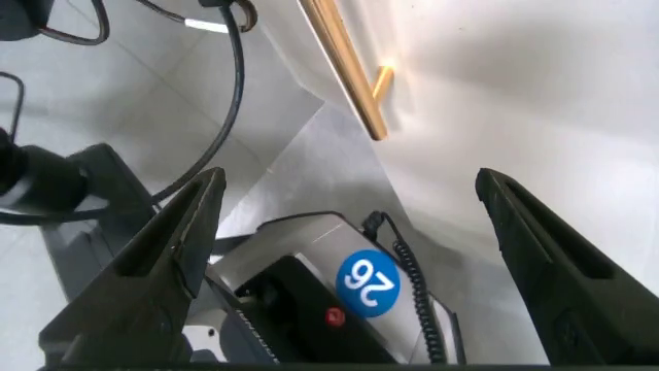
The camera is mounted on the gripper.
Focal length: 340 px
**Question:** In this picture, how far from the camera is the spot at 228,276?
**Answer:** Estimated at 63 cm.

